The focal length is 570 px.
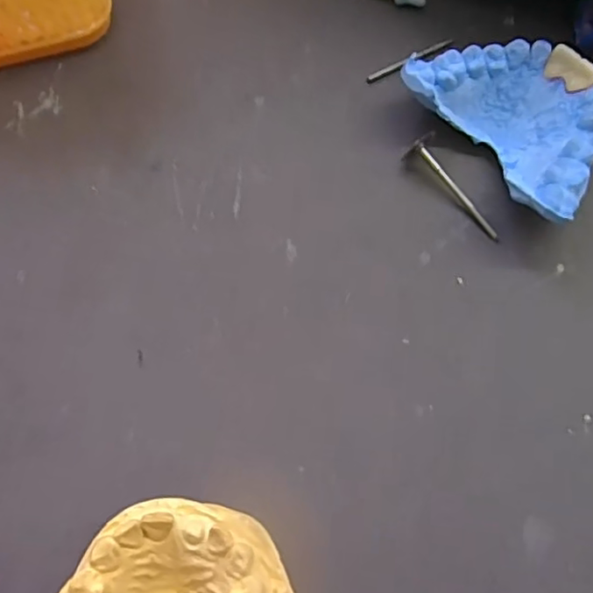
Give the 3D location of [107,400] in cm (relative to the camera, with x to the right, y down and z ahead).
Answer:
(-6.1, 3.3, 18.6)

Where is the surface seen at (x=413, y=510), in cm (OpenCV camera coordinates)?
(3.6, 6.5, 17.4)

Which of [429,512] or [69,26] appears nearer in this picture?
[429,512]

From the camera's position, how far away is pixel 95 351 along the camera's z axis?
0.191 metres

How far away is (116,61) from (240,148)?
0.064m

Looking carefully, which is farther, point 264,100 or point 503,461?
point 264,100

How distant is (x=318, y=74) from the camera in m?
0.223

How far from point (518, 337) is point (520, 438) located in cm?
3.3

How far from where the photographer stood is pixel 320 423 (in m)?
0.184

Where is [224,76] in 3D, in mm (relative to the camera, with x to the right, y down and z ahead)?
(-28, -87, 222)

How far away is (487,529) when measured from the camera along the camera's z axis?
17.4 cm

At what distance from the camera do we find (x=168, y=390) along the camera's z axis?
0.188 meters

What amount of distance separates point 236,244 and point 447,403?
0.090 meters

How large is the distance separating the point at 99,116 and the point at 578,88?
0.578ft

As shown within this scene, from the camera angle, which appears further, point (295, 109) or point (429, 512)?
point (295, 109)

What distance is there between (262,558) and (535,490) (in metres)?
0.086

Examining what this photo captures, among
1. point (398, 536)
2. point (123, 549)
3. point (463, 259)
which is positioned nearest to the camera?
point (123, 549)

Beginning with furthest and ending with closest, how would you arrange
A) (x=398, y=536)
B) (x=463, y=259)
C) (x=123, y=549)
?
(x=463, y=259) → (x=398, y=536) → (x=123, y=549)

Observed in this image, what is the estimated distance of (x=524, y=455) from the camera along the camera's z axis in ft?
0.586

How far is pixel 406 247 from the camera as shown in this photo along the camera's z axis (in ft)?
0.654

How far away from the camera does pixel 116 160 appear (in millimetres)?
212

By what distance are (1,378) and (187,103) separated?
4.66 inches

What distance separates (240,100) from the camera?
0.219 metres
